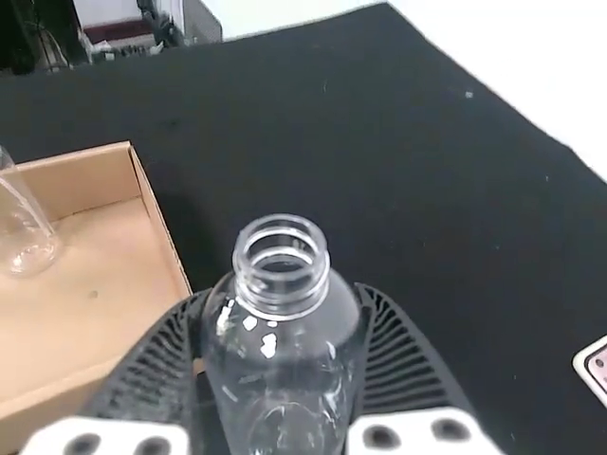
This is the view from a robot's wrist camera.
Q: So how far is the point at x=593, y=287 from the upright bottle at x=282, y=360 (metres)? No need to be exact. Tell me briefly.
A: 0.28 metres
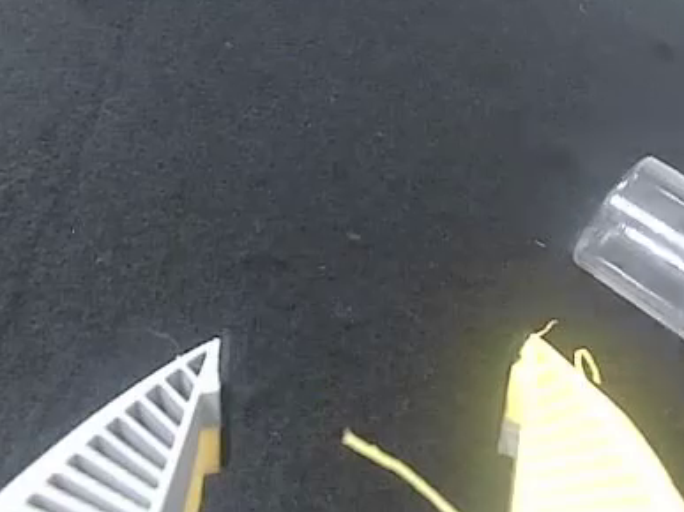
Q: So how far is the point at x=55, y=398 from the point at x=204, y=322 (metres)? No need to be exact. Tell me briefly.
A: 0.05 metres
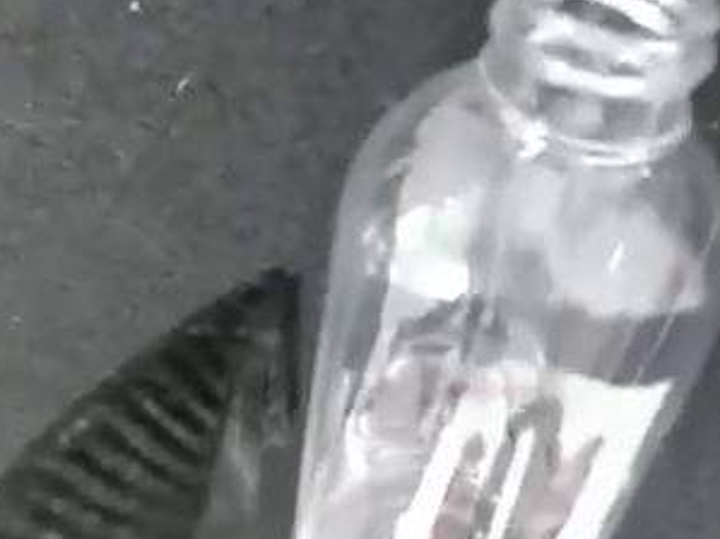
Q: So how far is the point at x=331, y=234 from the point at x=90, y=424 (metres)? No need to be exact. Tell me briefly.
A: 0.06 metres
